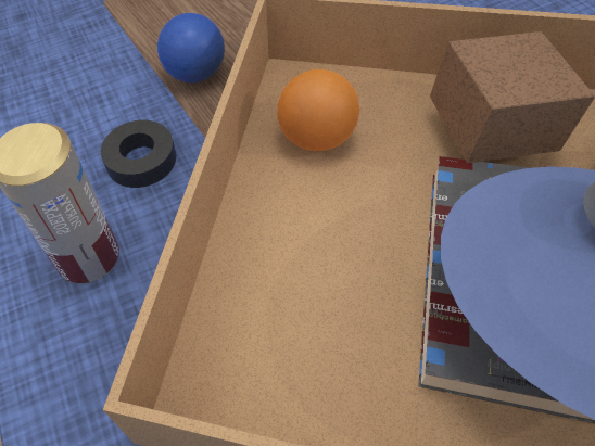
Q1. What distance is the point at <514, 105> from the camera at?
[1] 10.4 cm
[2] 42.7 cm
[3] 5.2 cm
[4] 21.1 cm
A1. 2

Q2. Pick the farther one: the can seen at <55, 200> or the ball seen at <190, 48>.
[1] the ball
[2] the can
A2. 1

Q3. What's the depth to the point at <504, 328>?
[1] 47.3 cm
[2] 33.7 cm
A3. 2

Q4. Tell me the distance from the camera to the point at <349, 351>.
[1] 40.4 cm
[2] 130.3 cm
[3] 72.6 cm
A4. 1

Q5. how about the point at <476, 371>, is it farther than 80 cm from the camera
[1] No
[2] Yes
A5. 1

Q6. Say the depth of the point at <356, 7>.
[1] 52.0 cm
[2] 24.0 cm
[3] 112.7 cm
[4] 11.1 cm
A6. 1

Q7. Depth to the point at <68, 244>, please.
[1] 22.9 cm
[2] 38.5 cm
A7. 2

Q8. The point at <289, 211> — depth?
[1] 47.3 cm
[2] 144.4 cm
[3] 27.1 cm
[4] 82.6 cm
A8. 1

